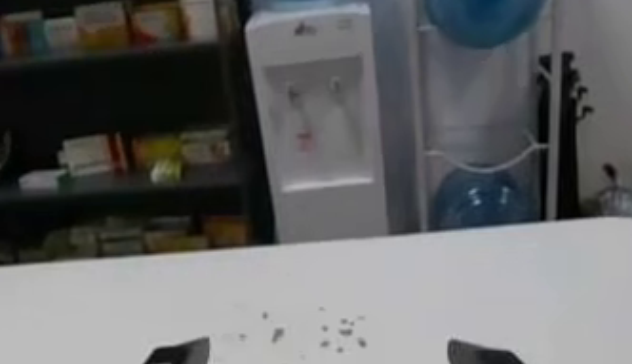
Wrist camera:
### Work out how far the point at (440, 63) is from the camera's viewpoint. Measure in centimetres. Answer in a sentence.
The z-distance from the camera to the point at (440, 63) is 186 cm.

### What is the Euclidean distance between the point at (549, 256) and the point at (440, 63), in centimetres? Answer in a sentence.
Taking depth into account, the point at (549, 256) and the point at (440, 63) are 138 cm apart.

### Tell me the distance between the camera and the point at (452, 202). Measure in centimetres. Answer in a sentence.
The z-distance from the camera to the point at (452, 202) is 176 cm.

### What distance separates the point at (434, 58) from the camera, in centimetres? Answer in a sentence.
The estimated depth of the point at (434, 58) from the camera is 186 cm.

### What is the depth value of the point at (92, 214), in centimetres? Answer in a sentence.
The range from the camera to the point at (92, 214) is 207 cm.

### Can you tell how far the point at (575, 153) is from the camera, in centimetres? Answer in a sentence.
The point at (575, 153) has a depth from the camera of 181 cm.

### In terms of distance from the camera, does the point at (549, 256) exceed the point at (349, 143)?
No.

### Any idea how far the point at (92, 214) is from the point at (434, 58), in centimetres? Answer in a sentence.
The distance separating the point at (92, 214) and the point at (434, 58) is roughly 122 cm.

